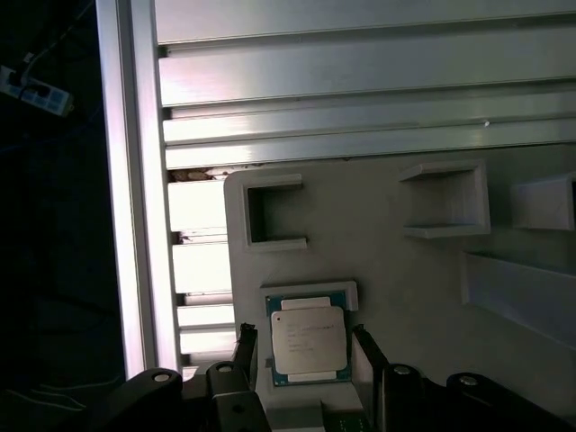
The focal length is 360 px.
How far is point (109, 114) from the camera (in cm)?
22.6
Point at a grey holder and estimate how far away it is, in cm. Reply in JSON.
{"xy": [448, 191], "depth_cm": 21.0}
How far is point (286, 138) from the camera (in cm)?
22.5
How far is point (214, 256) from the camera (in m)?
0.228
